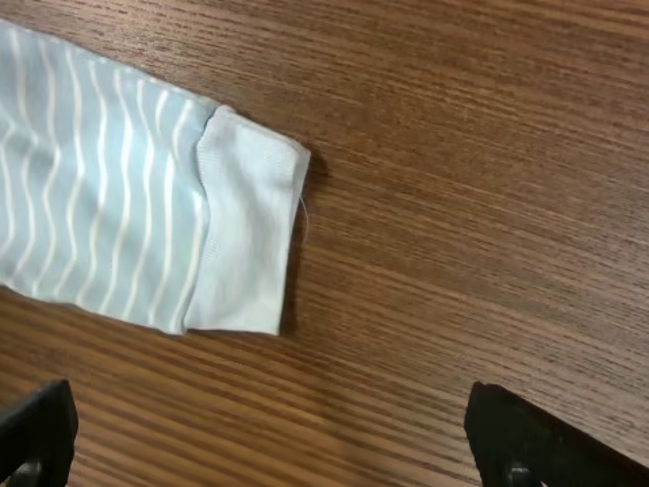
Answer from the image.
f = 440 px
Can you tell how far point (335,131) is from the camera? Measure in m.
0.141 meters
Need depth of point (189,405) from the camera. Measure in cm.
16.9 centimeters
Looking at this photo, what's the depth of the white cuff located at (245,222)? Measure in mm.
147 millimeters
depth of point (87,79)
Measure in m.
0.145 meters
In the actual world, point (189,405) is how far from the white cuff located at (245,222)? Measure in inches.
3.1 inches
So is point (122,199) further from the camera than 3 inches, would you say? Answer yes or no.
yes
